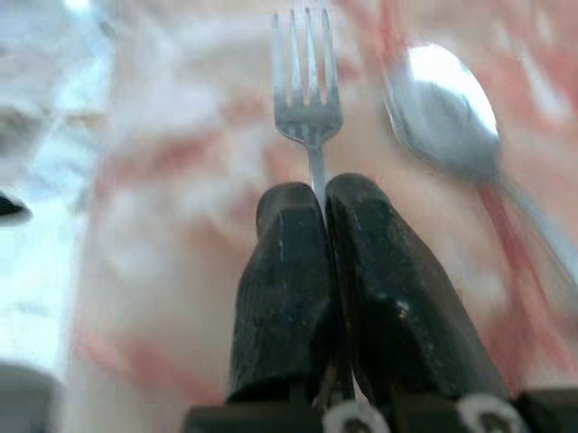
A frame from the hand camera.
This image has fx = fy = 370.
(1) Could you work out the distance between the surface at (138, 209) and the surface at (355, 23)? Reply in plain English.
Solution: The distance from the surface at (138, 209) to the surface at (355, 23) is 158 millimeters.
(2) Identify whichever of the surface at (428, 411) and the surface at (539, 62) lies farther from the camera. Reply in plain English.
Solution: Measured from the camera, the farther of the surface at (428, 411) and the surface at (539, 62) is the surface at (539, 62).
(3) what is distance between the surface at (535, 181) and the surface at (539, 62)
Reply in plain English.
Solution: As the crow flies, the surface at (535, 181) to the surface at (539, 62) is 81 millimeters.
(4) So how far away from us is the surface at (138, 209) in this picture? Reply in plain English.
Solution: The range from the camera to the surface at (138, 209) is 137 millimeters.
(5) Of the surface at (199, 168) and the surface at (355, 23), which has the smaller depth? Reply in plain English.
Solution: Between the surface at (199, 168) and the surface at (355, 23), the lens is nearest to the surface at (199, 168).
(6) Quick sanity check: the surface at (535, 181) more than 50 millimeters out from the camera?
Solution: yes
(7) What's the distance from my viewpoint to the surface at (542, 199)? Reply in plain English.
Solution: The estimated depth of the surface at (542, 199) from the camera is 122 millimeters.
(8) what is distance between the surface at (542, 199) and the surface at (428, 411)
Reply in plain English.
Solution: The surface at (542, 199) and the surface at (428, 411) are 98 millimeters apart.
